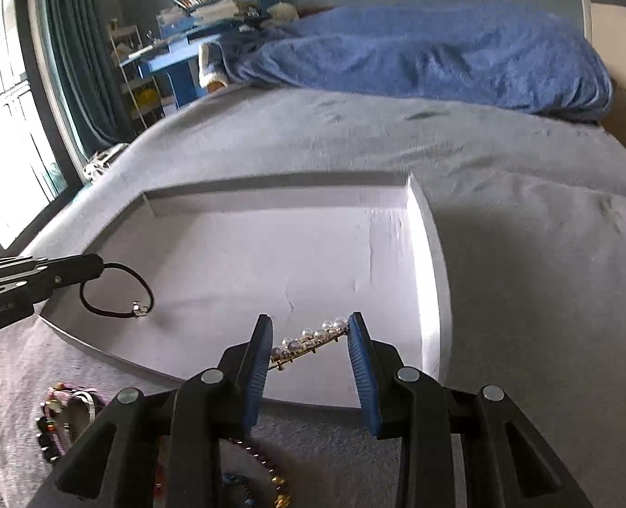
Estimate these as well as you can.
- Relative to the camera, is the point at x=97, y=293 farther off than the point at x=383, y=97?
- Nope.
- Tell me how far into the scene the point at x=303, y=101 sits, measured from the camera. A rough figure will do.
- Around 0.63 metres.
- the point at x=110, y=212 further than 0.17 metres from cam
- Yep.
